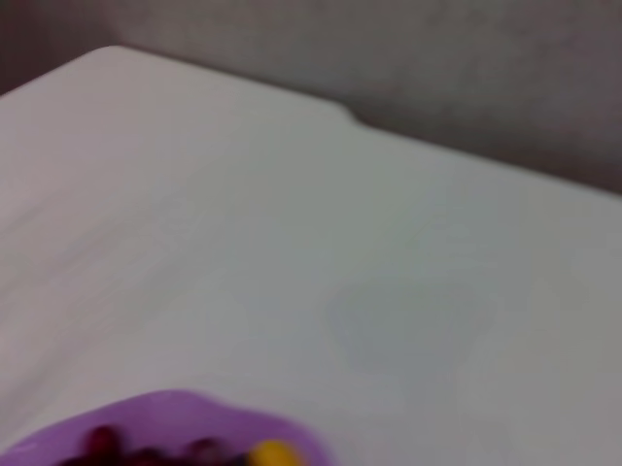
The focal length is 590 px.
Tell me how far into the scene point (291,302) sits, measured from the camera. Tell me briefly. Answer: 41.9 centimetres from the camera.
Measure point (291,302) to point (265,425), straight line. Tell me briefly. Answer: Somewhere around 10.2 centimetres.
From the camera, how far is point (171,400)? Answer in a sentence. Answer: It's about 35.7 centimetres away.
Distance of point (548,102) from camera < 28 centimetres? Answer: no
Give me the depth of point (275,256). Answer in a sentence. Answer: Point (275,256) sits about 45.7 centimetres away.
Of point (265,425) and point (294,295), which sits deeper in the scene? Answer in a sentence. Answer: Point (294,295) lies farther out.
